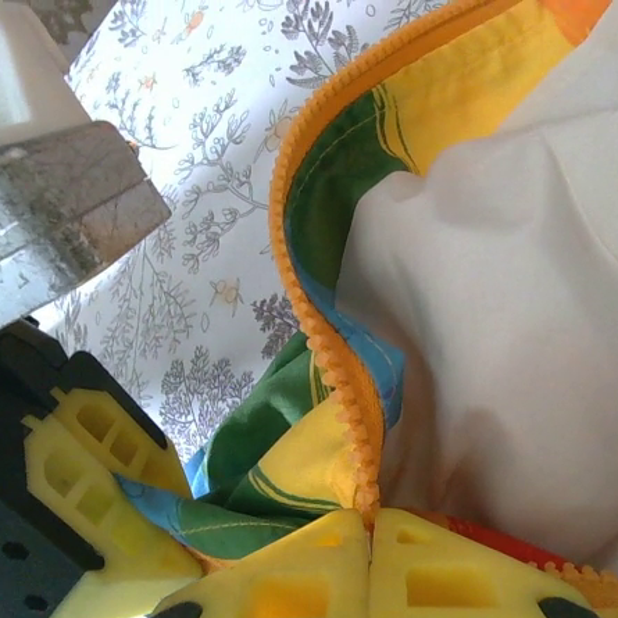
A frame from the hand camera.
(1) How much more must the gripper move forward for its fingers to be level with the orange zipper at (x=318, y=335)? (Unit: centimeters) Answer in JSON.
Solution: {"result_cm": 3.3}
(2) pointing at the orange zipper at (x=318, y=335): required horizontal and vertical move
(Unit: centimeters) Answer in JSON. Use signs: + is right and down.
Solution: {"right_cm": -1.0, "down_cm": -2.3}
